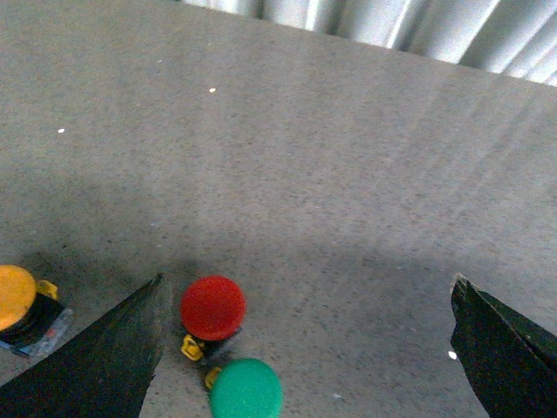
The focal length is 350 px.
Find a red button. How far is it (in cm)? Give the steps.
Location: (212, 306)
Edges: (179, 308), (245, 308)
Apparent size = 245 − 179 = 66 px
Physical size ≈ 3.7 cm
Distance from the camera = focal length × physical size / apparent size = 350 × 3.7 / 66 = 19.6 cm
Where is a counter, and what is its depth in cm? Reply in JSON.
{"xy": [349, 157], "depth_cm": 39.3}
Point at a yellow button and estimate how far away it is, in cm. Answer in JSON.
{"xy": [16, 296], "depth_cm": 18.3}
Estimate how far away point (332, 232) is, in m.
0.328
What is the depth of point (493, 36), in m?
0.554
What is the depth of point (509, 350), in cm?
7.7
